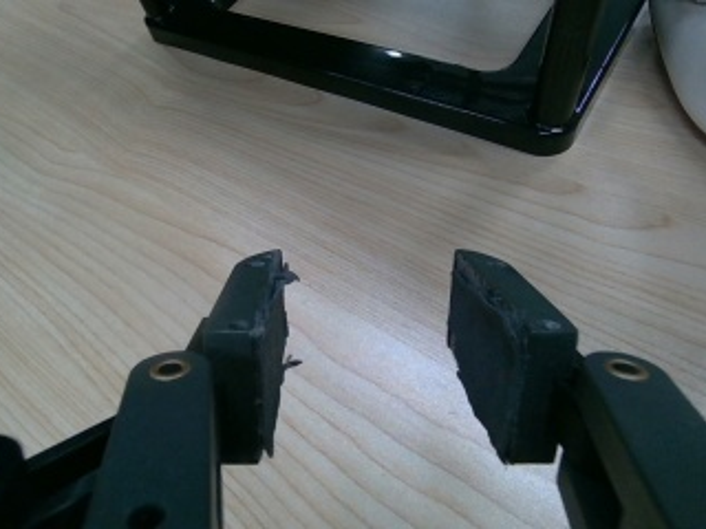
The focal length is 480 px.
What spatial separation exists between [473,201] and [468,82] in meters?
0.061

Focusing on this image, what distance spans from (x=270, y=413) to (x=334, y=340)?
106 millimetres

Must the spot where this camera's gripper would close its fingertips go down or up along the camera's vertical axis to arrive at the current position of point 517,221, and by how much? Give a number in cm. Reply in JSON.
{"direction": "up", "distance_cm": 2.4}

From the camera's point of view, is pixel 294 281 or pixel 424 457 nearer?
pixel 424 457

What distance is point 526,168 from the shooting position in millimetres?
210

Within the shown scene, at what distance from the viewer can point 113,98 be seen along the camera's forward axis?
0.285 m

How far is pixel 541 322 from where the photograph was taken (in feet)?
0.240

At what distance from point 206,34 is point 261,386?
0.272 metres

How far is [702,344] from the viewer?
0.163m

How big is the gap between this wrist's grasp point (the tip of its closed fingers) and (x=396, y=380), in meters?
0.070

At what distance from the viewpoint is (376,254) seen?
20.0 cm

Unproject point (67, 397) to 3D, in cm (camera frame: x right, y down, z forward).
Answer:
(-11.7, 5.5, 18.9)

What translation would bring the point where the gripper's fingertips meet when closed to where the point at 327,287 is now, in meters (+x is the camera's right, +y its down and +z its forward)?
(-0.014, 0.003, 0.083)

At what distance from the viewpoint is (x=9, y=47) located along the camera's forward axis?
337 mm

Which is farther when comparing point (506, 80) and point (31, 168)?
point (31, 168)

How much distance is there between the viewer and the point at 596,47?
22.2cm

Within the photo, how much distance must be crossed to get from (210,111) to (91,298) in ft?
0.393

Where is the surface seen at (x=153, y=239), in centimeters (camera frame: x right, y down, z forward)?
(-9.5, -1.2, 22.3)

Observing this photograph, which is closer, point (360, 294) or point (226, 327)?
point (226, 327)

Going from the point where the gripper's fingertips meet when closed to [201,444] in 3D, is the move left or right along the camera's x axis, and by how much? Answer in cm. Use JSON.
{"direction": "left", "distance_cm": 2.1}

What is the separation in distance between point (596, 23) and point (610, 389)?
0.493 ft

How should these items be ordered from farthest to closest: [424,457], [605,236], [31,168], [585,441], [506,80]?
1. [31,168]
2. [506,80]
3. [605,236]
4. [424,457]
5. [585,441]

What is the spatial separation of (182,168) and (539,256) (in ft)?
0.577

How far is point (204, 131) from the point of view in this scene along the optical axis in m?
0.256

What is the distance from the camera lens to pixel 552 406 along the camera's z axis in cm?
7.6

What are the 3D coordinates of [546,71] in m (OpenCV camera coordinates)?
(0.073, -0.073, 0.185)

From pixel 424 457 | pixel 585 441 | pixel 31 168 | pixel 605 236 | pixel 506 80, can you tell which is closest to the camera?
pixel 585 441
